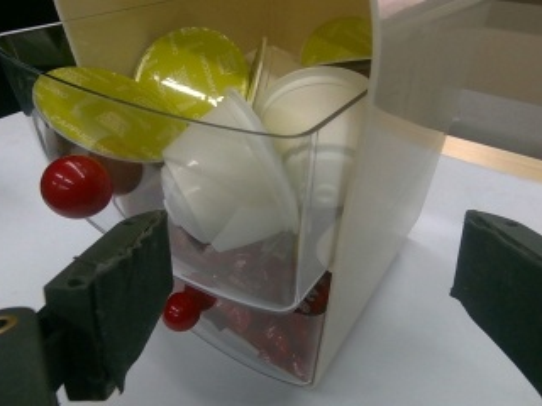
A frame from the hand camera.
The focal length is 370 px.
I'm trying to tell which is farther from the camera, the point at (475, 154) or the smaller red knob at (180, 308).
The point at (475, 154)

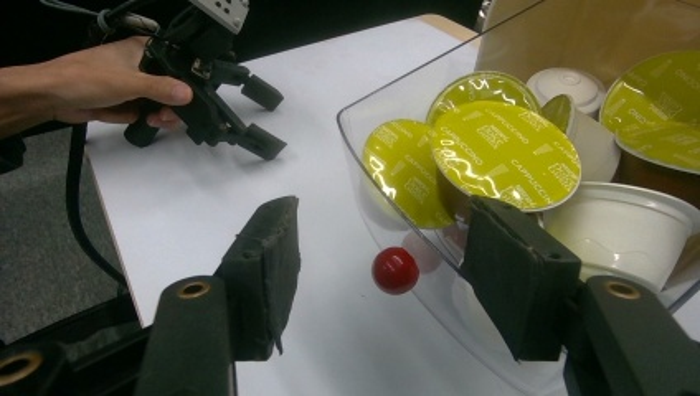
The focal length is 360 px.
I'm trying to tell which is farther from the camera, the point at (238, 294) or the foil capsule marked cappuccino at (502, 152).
The foil capsule marked cappuccino at (502, 152)

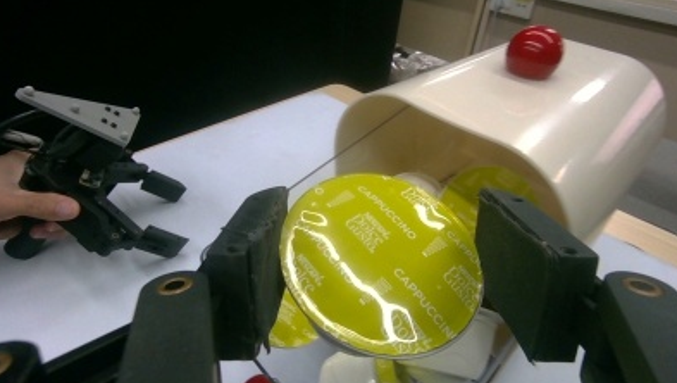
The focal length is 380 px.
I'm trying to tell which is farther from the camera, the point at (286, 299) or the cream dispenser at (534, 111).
The point at (286, 299)

